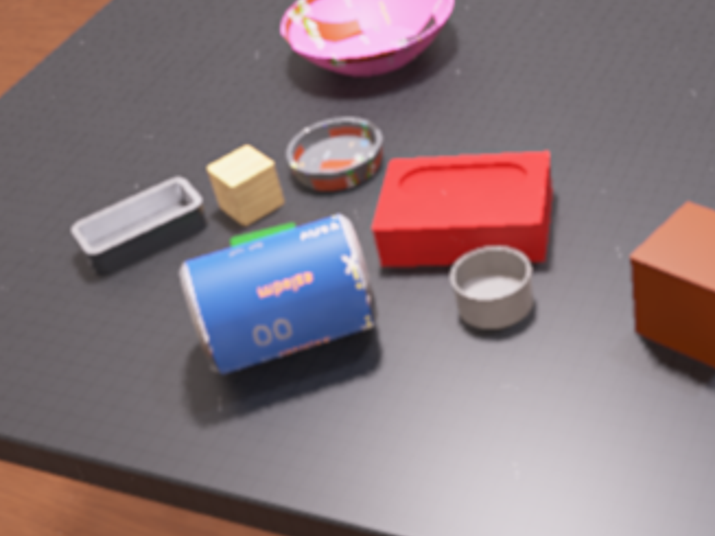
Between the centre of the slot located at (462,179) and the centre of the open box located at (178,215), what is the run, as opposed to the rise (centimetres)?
24.4cm

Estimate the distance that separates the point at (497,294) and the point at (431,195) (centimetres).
9.8cm

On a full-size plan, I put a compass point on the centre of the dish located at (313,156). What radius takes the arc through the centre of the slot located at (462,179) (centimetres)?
13.2cm

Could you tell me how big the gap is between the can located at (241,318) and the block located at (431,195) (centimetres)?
2.0cm

